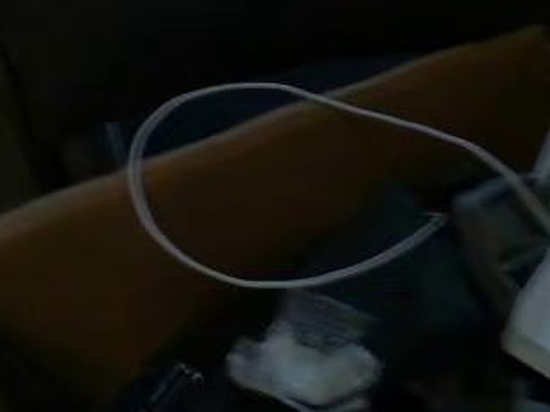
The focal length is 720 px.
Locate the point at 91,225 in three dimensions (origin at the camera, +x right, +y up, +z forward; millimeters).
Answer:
(-101, -12, 413)

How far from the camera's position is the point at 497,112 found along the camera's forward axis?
524 millimetres

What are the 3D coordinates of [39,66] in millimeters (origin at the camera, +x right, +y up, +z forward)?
(-144, 85, 474)

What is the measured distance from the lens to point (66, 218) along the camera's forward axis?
1.327ft

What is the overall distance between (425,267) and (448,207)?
4.6 cm

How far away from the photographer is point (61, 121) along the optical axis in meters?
0.486

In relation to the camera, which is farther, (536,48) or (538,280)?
(536,48)

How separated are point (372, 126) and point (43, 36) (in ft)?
0.688

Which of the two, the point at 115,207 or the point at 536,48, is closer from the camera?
the point at 115,207

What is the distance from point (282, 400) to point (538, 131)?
0.969 feet

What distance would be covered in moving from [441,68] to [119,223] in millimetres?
233

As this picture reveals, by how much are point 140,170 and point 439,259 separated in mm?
175

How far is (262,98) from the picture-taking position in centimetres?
47.4

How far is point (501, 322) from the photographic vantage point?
0.360m

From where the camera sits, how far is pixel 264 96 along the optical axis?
47.5cm

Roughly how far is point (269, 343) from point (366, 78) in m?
0.197

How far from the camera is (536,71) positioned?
518 mm

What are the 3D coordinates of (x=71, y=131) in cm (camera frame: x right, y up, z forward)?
(-13.1, 4.7, 49.1)

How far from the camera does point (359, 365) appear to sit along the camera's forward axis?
36.1 centimetres

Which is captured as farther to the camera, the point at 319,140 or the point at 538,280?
the point at 319,140

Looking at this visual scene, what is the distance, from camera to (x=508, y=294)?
358 millimetres
